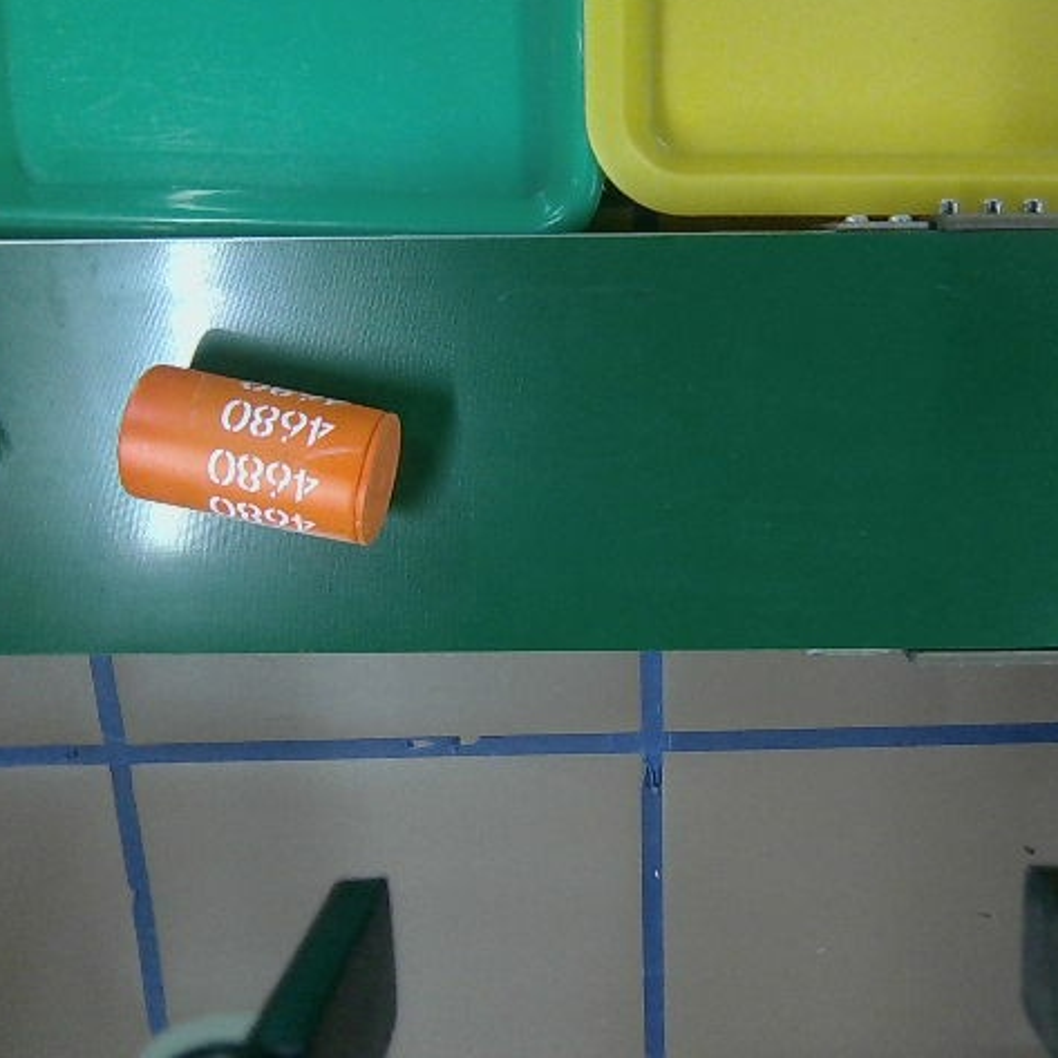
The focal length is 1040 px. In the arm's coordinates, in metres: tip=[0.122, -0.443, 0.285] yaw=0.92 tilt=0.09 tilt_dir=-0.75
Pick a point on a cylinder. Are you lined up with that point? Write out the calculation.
Cylinder: pixel (269, 455)
Going straight down, the gripper lands at: (662, 558)
Gap right in the image ≈ -0.131 m
Gap up in the image ≈ 0.045 m
Image right, in the arm's axes = (cos(yaw), sin(yaw)) = (cos(0.92), sin(0.92)) = (0.606, 0.796)
Image up, in the arm's axes = (-sin(yaw), cos(yaw)) = (-0.796, 0.606)
Move = gap right · image right + gap up · image up = -0.131 · (0.606, 0.796) + 0.045 · (-0.796, 0.606) = (-0.115, -0.077) m
New position = tip + move = (0.122, -0.443) + (-0.115, -0.077) = (0.007, -0.520) m
Distance to move = √((-0.115)² + (-0.077)²) = 0.138 m
Lined up (within 0.02 m)? 0.138 ≥ 0.02, so no
